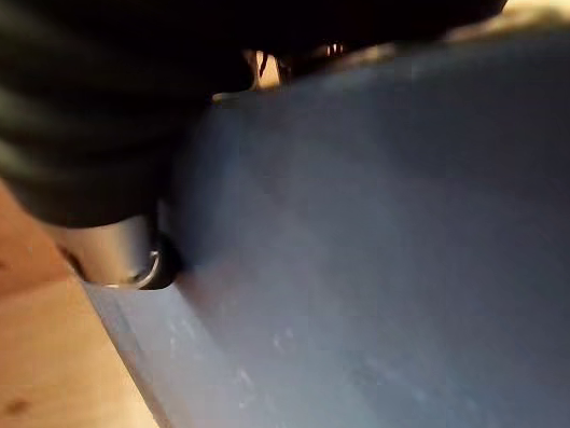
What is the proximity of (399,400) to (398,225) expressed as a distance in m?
0.037

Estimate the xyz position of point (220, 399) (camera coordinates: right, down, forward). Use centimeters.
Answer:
(-2.3, 6.5, 11.4)

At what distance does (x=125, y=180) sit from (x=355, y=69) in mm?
53

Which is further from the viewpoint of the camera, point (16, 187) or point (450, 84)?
point (16, 187)

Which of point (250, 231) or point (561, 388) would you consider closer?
point (561, 388)

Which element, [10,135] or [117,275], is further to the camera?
[117,275]

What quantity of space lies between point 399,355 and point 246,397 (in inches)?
2.49

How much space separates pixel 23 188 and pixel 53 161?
0.43 inches

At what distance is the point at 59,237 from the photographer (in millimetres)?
85

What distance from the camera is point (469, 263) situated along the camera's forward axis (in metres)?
0.048

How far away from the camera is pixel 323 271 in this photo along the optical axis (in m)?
0.066

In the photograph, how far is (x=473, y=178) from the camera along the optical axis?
4.5 cm

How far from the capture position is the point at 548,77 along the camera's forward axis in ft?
0.122

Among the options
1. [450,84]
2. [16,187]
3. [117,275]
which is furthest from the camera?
[117,275]

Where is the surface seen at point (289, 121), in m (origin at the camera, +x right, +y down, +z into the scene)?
(0.001, -0.016, 0.059)

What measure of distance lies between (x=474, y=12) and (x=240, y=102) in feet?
0.154

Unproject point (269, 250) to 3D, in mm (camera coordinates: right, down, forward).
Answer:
(-3, 8, 73)

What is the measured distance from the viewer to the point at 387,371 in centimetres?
6.4

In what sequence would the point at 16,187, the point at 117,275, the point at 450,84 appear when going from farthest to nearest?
the point at 117,275 > the point at 16,187 > the point at 450,84

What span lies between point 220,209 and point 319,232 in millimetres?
27

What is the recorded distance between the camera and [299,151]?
0.197ft

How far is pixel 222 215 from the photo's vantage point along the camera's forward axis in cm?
7.9

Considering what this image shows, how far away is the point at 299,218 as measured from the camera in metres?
0.065
